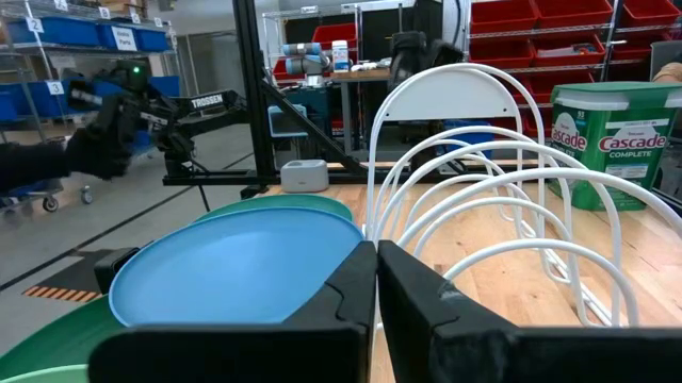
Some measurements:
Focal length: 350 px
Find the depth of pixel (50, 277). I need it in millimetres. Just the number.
2064

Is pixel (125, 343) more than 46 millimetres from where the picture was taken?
Nope

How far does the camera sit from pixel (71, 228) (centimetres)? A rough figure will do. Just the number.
276

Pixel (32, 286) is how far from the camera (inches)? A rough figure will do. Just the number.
78

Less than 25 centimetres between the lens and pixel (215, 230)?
Nope

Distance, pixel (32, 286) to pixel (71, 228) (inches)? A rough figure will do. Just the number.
36

